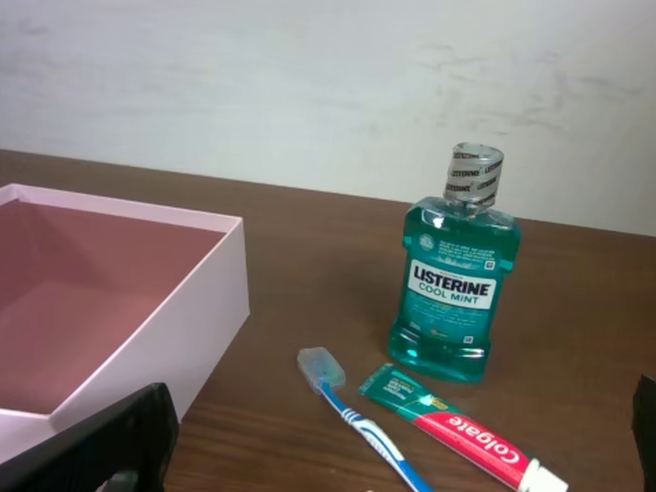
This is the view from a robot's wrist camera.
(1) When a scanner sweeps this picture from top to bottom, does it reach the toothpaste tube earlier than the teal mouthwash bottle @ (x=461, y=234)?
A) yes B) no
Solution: B)
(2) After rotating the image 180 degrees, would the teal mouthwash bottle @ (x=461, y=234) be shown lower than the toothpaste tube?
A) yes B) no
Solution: A)
